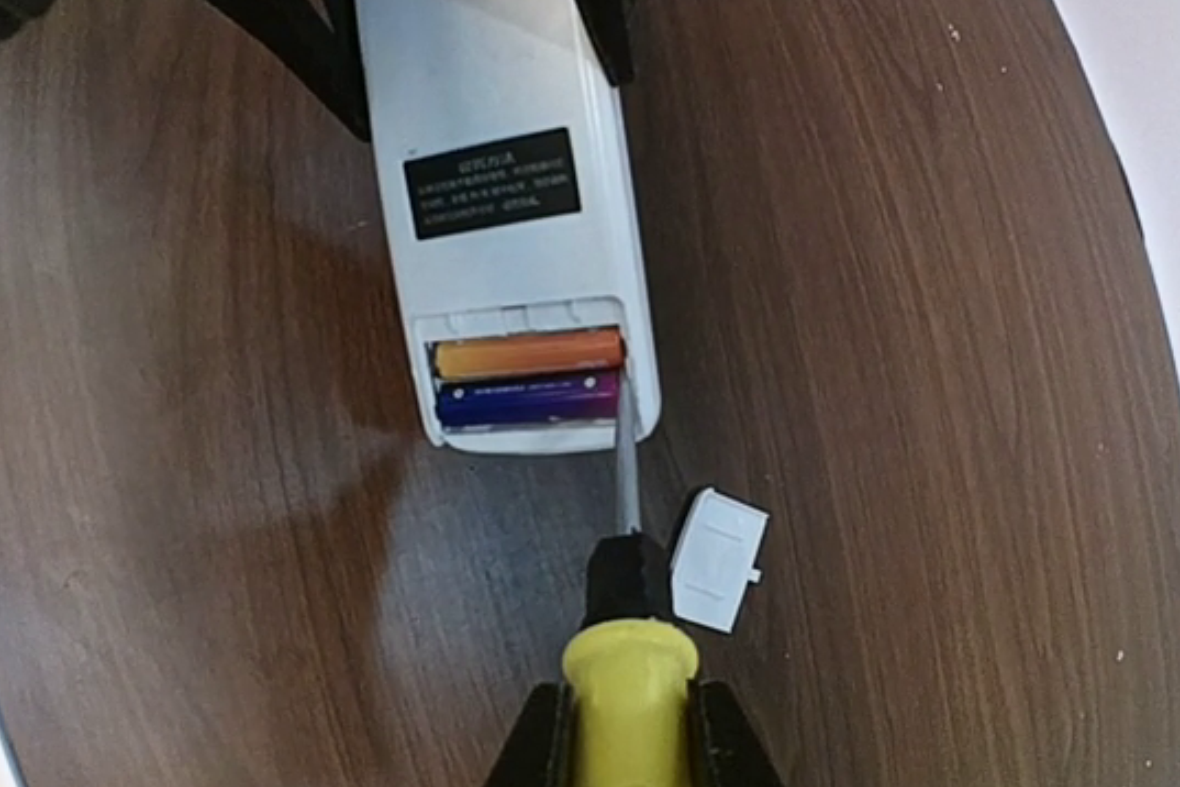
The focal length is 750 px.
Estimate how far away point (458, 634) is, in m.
0.227
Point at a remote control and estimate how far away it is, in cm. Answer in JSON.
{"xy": [486, 60], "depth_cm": 14.0}
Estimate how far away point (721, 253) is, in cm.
30.2
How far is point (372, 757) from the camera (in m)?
0.206
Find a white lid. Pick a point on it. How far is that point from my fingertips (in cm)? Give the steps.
Where the fingertips would meet: pixel (629, 717), depth: about 9.2 cm
White lid: pixel (721, 559), depth: about 26.9 cm
Ahead = object depth - fingertip depth = 26.9 - 9.2 = 17.7 cm
Right of the fingertips: about 3.8 cm
Down from the fingertips: about 3.6 cm
Distance = sqrt(ahead^2 + right^2 + down^2) = sqrt(17.7^2 + 3.8^2 + 3.6^2) = 18.5 cm
